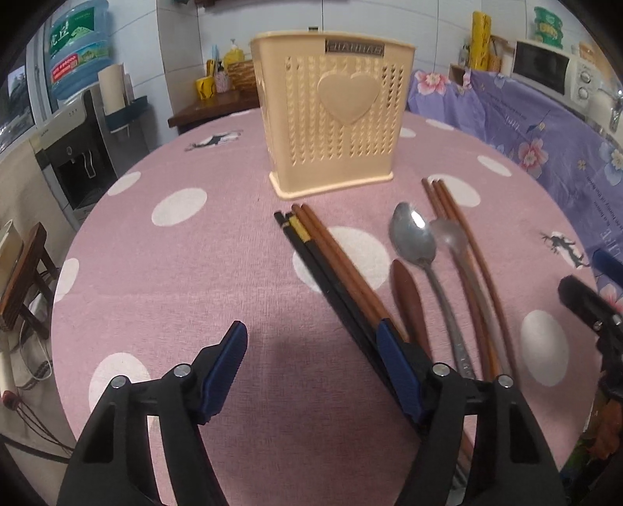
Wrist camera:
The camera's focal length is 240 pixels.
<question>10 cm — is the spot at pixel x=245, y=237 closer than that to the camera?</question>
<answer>no</answer>
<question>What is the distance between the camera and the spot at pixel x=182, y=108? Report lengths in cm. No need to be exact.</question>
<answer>71 cm</answer>
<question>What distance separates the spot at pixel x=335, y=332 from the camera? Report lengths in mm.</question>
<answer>139 mm</answer>
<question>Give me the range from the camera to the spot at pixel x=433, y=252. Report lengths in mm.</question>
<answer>172 mm</answer>
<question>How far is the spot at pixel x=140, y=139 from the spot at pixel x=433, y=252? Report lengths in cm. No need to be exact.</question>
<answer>104 cm</answer>
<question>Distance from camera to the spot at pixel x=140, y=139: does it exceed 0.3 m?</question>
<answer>yes</answer>
